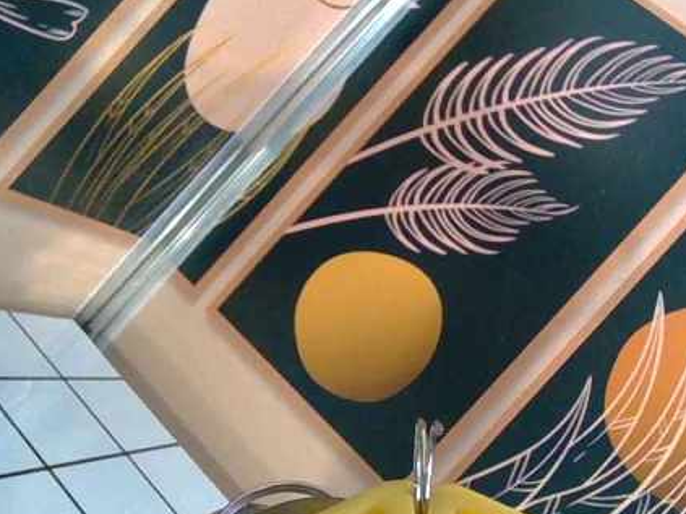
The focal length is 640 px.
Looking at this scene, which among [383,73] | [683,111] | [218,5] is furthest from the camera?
[383,73]

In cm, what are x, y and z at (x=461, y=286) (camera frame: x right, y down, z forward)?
(13.8, 3.4, 73.2)

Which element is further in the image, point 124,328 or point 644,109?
point 124,328

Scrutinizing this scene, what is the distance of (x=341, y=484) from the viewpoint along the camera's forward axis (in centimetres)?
73.1

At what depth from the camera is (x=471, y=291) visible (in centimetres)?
72.8

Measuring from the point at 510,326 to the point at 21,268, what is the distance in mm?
525

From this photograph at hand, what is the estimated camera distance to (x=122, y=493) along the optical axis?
1.819 ft

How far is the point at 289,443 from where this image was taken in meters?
0.76

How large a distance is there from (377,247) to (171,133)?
26.1 centimetres

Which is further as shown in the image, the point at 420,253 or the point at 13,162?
the point at 420,253

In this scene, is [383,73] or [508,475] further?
[383,73]

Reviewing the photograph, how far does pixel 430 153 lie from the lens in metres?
0.77

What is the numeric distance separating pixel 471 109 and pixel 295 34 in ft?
0.73

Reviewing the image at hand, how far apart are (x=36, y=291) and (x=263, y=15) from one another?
389 mm

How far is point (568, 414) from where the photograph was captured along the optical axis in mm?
674

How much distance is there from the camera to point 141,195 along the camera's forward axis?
759 millimetres

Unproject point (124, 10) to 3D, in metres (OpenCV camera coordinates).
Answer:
(-0.185, -0.209, 0.573)

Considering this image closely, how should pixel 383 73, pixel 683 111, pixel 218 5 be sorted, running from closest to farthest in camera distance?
1. pixel 218 5
2. pixel 683 111
3. pixel 383 73

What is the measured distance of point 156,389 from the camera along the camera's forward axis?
81.6cm

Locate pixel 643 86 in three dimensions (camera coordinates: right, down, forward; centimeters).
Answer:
(34.5, -19.6, 71.2)

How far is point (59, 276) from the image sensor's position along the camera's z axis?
750 millimetres

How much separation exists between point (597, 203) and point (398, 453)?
0.36 meters

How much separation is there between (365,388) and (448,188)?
0.833 feet
